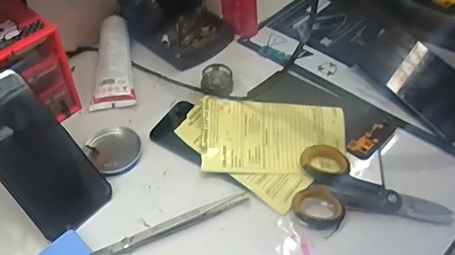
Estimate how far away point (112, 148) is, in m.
0.51
